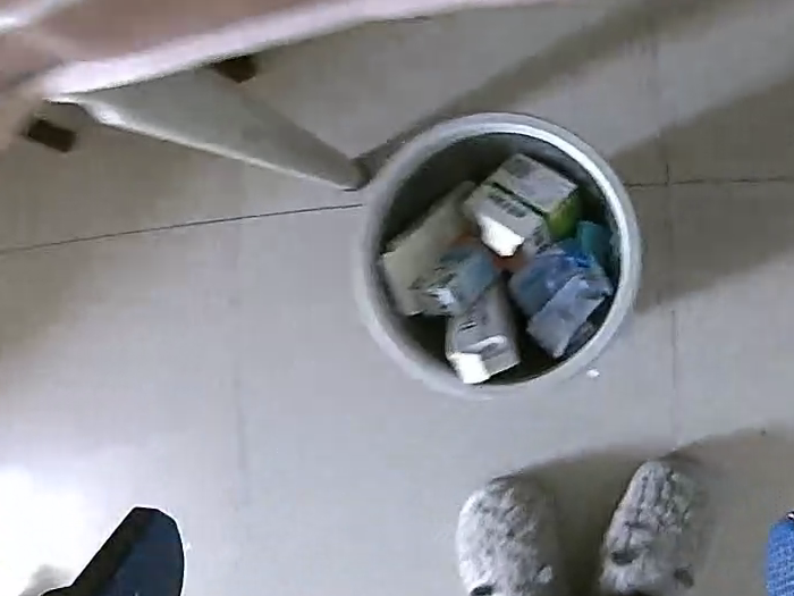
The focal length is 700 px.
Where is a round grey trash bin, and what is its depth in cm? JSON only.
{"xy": [455, 150], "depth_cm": 62.7}
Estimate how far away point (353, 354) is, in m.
0.906
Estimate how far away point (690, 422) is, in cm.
80.6
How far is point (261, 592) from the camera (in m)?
0.941
